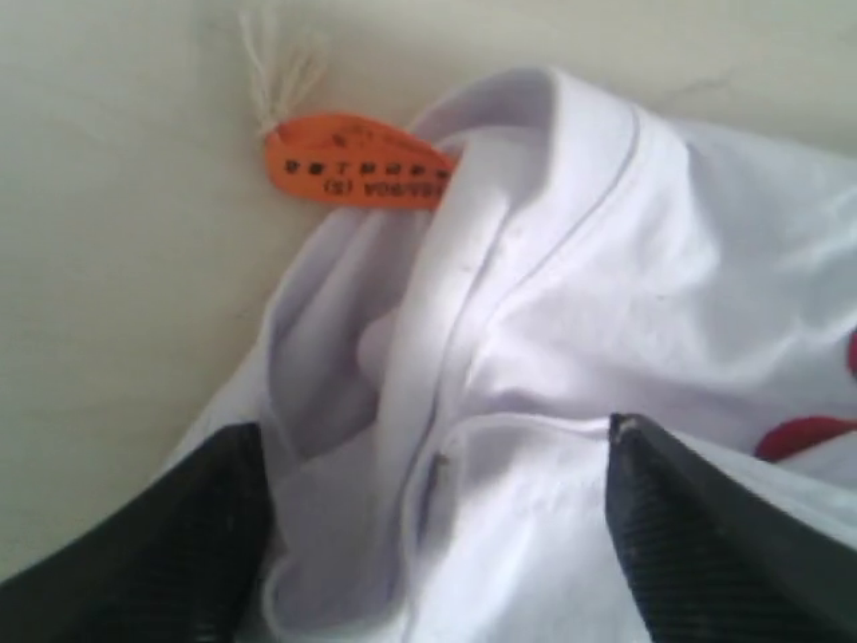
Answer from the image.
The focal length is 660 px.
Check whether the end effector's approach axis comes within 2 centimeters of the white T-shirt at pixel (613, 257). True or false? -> False
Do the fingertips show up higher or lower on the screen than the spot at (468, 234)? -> Lower
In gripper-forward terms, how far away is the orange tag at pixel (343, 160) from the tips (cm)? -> About 3.2 centimeters
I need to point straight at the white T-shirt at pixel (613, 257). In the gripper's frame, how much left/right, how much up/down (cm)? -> 3.7 centimeters to the right / 3.0 centimeters up
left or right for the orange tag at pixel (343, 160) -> Left
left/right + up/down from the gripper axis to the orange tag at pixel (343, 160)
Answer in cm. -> 1.8 centimeters to the left / 5.0 centimeters up
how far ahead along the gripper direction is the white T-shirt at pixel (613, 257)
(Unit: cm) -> About 3.0 centimeters
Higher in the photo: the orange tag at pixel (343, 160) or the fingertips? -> The orange tag at pixel (343, 160)
